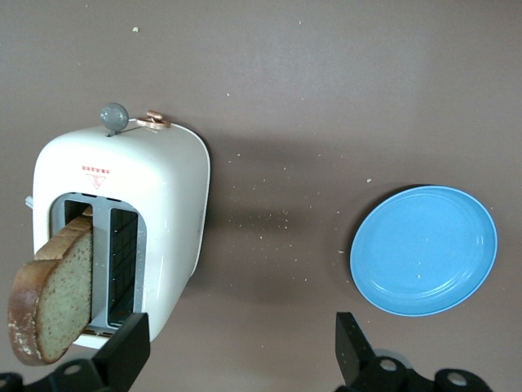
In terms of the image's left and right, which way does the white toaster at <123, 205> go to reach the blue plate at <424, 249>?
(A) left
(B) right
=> B
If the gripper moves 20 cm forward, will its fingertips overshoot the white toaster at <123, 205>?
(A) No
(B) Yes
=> B
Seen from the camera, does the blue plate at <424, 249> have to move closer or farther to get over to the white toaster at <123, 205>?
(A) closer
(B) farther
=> A
